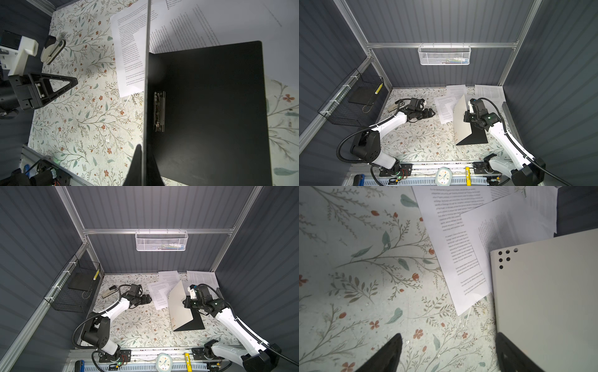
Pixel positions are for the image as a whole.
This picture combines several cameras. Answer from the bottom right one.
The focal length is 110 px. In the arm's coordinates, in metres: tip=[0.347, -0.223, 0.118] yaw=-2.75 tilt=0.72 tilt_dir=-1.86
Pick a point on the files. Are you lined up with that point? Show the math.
Files: pixel (452, 234)
Where the gripper would land, going straight down: (419, 314)
Error right in the image ~ 0.066 m
Error up in the image ~ 0.148 m
Image right, in the arm's axes = (cos(yaw), sin(yaw)) = (cos(-2.75), sin(-2.75)) = (-0.924, -0.382)
Image up, in the arm's axes = (-sin(yaw), cos(yaw)) = (0.382, -0.924)
Move = error right * image right + error up * image up = 0.066 * (-0.924, -0.382) + 0.148 * (0.382, -0.924) = (-0.004, -0.162) m
Goal = tip + move = (0.347, -0.223) + (-0.004, -0.162) = (0.343, -0.385) m
Length of the move = sqrt((-0.004)**2 + (-0.162)**2) = 0.162 m
Lined up (within 0.02 m)? 0.162 >= 0.02, so no
